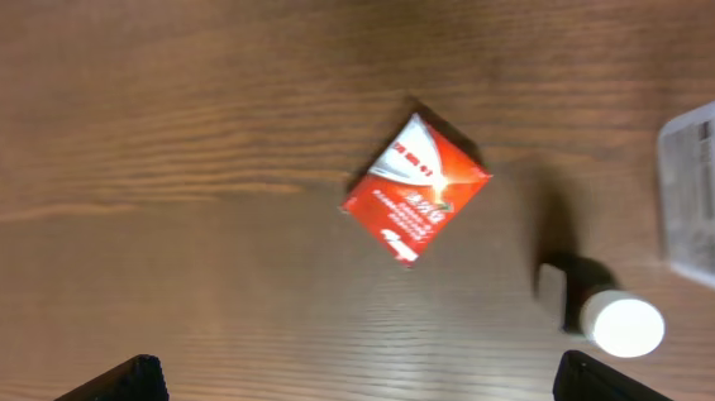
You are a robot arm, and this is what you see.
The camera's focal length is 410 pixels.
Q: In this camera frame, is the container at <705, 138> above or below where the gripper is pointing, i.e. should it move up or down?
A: Head up to aim at the container at <705, 138>.
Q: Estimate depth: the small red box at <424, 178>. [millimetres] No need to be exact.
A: The depth is 286 millimetres.
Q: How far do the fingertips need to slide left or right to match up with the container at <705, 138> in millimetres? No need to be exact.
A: My estimate is 203 millimetres to the right.
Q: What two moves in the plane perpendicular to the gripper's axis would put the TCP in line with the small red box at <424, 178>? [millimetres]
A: Move 52 millimetres to the right and 23 millimetres down.
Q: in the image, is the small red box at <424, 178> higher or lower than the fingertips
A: In the image, the small red box at <424, 178> appears higher than the fingertips.
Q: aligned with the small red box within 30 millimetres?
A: no
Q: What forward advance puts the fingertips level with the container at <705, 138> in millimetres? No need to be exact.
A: The container at <705, 138>: 161 millimetres.
